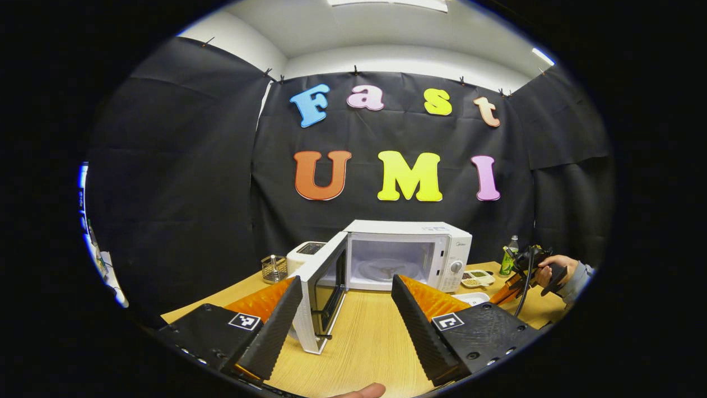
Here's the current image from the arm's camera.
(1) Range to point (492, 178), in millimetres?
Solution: Roughly 759 millimetres.
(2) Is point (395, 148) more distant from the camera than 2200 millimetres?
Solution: No
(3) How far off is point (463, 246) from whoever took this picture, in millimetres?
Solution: Roughly 428 millimetres from the viewpoint.
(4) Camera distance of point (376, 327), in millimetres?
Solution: 324 millimetres from the camera.
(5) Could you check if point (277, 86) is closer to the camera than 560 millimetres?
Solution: No
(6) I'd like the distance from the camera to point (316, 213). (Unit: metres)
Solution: 0.876 metres, roughly.
